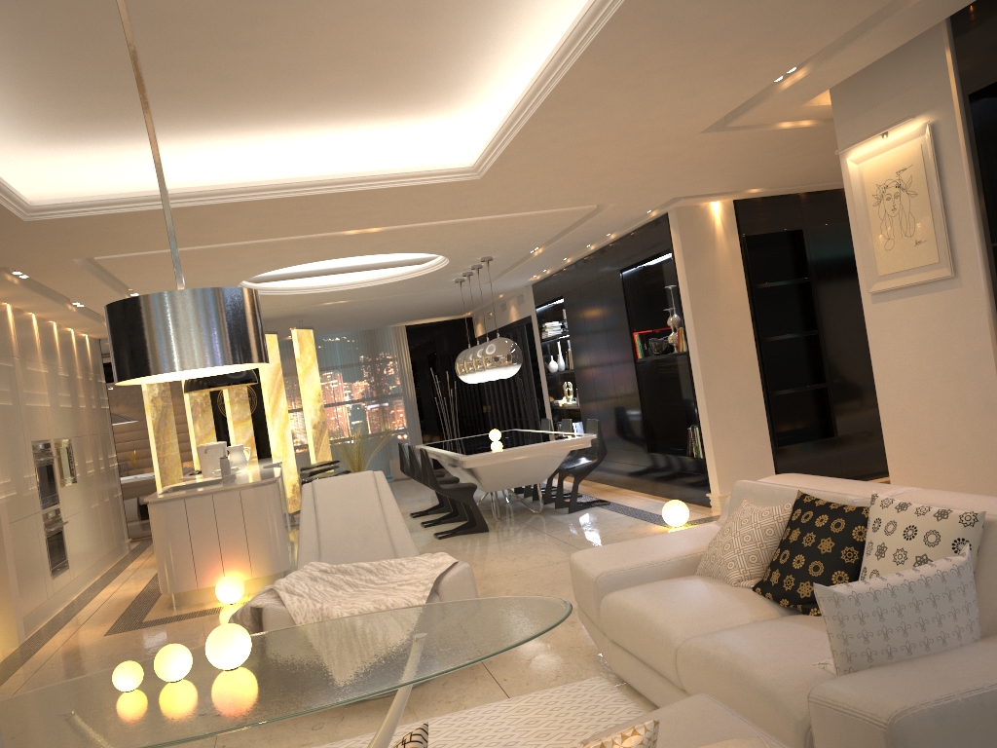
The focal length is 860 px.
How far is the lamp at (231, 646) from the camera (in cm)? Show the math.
Edge pixels: (227, 623), (227, 670)
Physical size ≈ 15.3 cm
Size in the image = 670 - 623 = 47 px
Depth = focal length × physical size / size in the image = 860 × 15.3 / 47 = 280.0 cm
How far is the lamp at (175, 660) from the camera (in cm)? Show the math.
Edge pixels: (153, 662), (192, 662)
Physical size ≈ 12.5 cm
Size in the image = 192 - 153 = 39 px
Depth = focal length × physical size / size in the image = 860 × 12.5 / 39 = 275.6 cm
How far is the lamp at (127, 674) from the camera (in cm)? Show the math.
Edge pixels: (111, 676), (143, 676)
Physical size ≈ 10.2 cm
Size in the image = 143 - 111 = 32 px
Depth = focal length × physical size / size in the image = 860 × 10.2 / 32 = 274.1 cm
